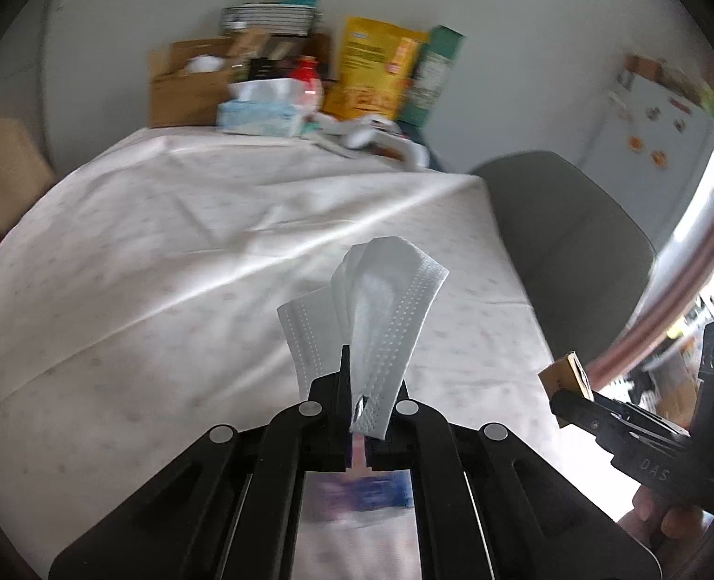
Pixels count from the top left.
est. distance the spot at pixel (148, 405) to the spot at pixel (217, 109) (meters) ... 0.491
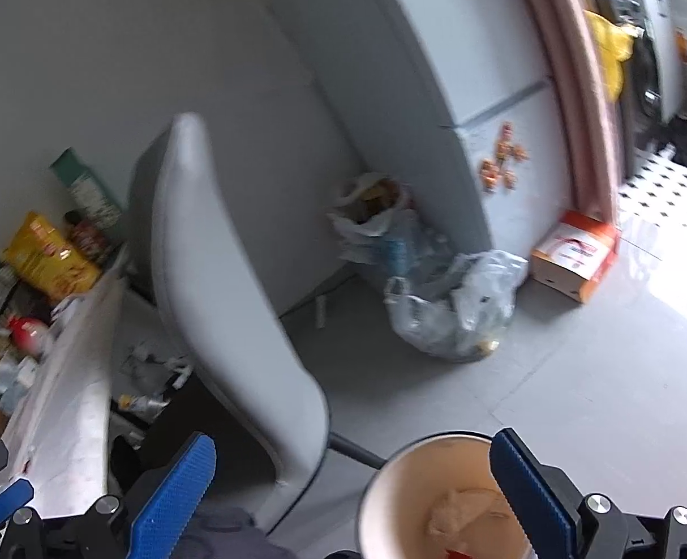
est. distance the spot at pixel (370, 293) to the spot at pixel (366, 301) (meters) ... 0.038
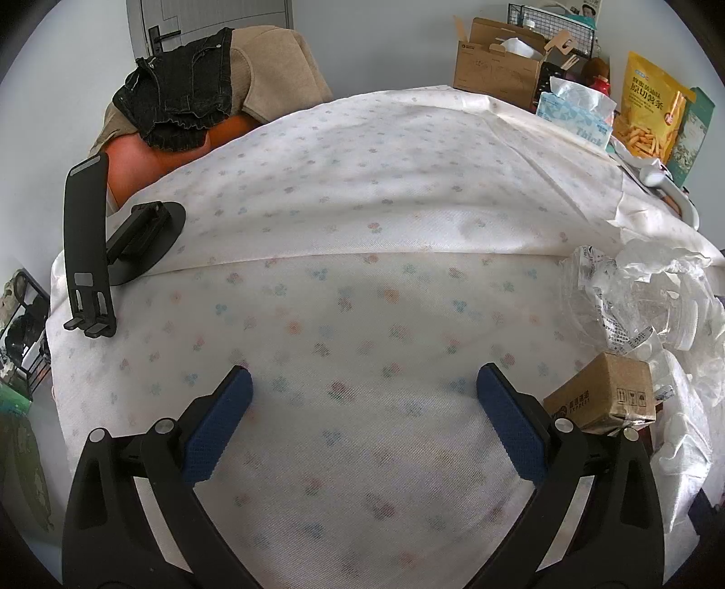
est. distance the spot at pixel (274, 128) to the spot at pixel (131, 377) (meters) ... 0.273
